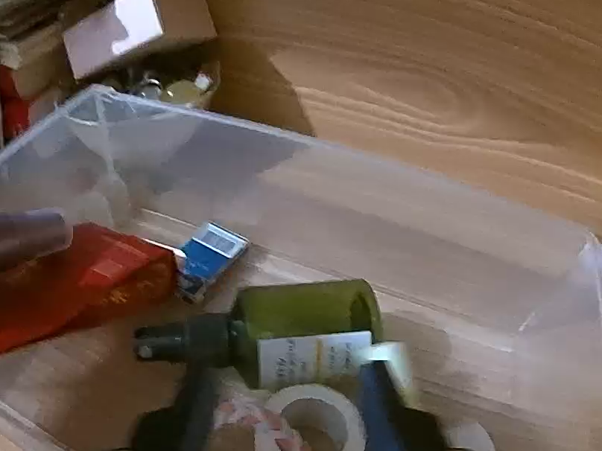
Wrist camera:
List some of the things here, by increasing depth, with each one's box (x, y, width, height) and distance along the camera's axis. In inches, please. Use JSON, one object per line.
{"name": "green spray bottle", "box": [134, 279, 248, 111], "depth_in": 6.4}
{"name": "small blue box", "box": [177, 223, 72, 80], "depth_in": 9.2}

